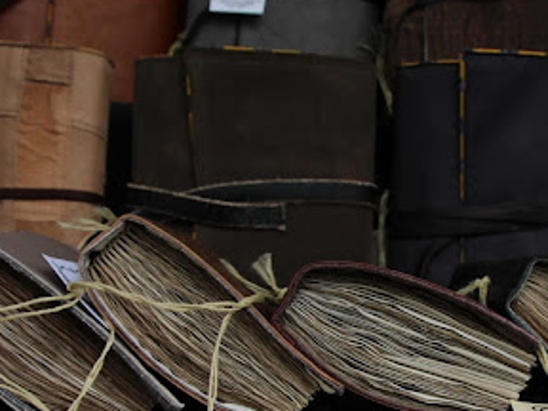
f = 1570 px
[request] In this picture, how far from the camera is the stack of leather journal at pixel column 406, row 341?
[reply] 28.5 inches.
[request] How far is point column 107, row 392 from where the picture was taken?
[reply] 28.7 inches.
[request] Less than 60 inches from the camera: is that where point column 246, row 410 is? Write 1 for yes and 0 for no.
[reply] 1
[request] What is the depth value of point column 113, row 400?
[reply] 28.6 inches.
[request] What is the direct line distance between point column 246, row 410 and the stack of leather journal at pixel column 406, row 341?
[reply] 3.2 inches.
[request] For this image, determine the depth of point column 303, row 303.
[reply] 28.6 inches.
